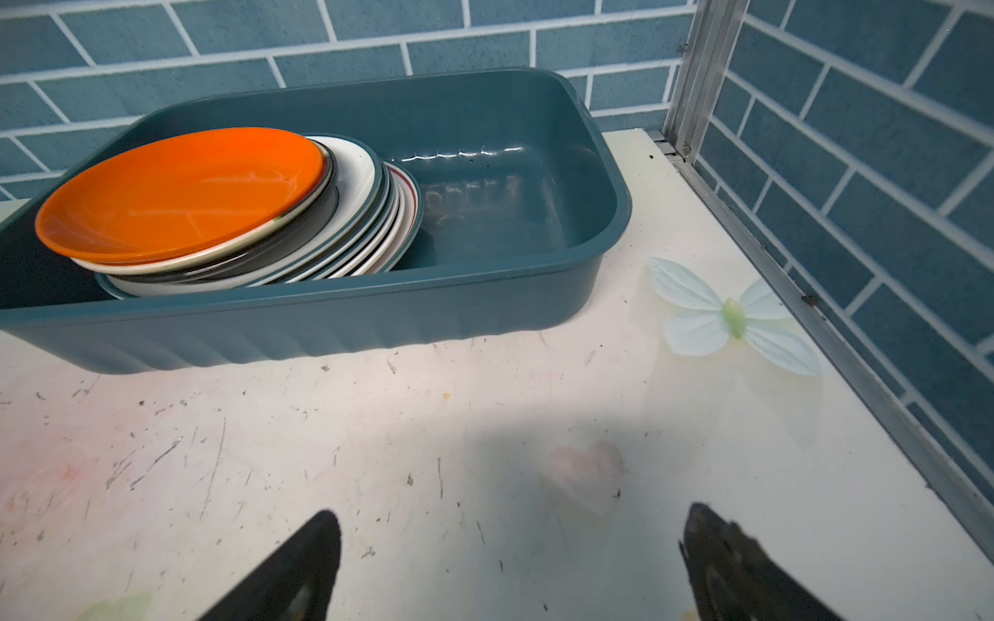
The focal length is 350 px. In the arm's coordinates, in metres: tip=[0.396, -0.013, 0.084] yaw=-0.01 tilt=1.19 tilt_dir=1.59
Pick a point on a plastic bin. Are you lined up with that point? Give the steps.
Plastic bin: pixel (495, 136)
Going straight down, the gripper lands at: (511, 571)
Offset right in the image ≈ -0.007 m
Offset up in the image ≈ 0.330 m
Image right, in the arm's axes = (cos(yaw), sin(yaw)) = (cos(-0.01), sin(-0.01)) = (1.000, -0.010)
Image up, in the arm's axes = (-sin(yaw), cos(yaw)) = (0.010, 1.000)
Move = offset right · image right + offset up · image up = -0.007 · (1.000, -0.010) + 0.330 · (0.010, 1.000) = (-0.004, 0.330) m
Goal = tip + move = (0.396, -0.013) + (-0.004, 0.330) = (0.392, 0.317) m
Length of the move = √((-0.004)² + 0.330²) = 0.330 m
Lined up (within 0.02 m)? 0.330 ≥ 0.02, so no
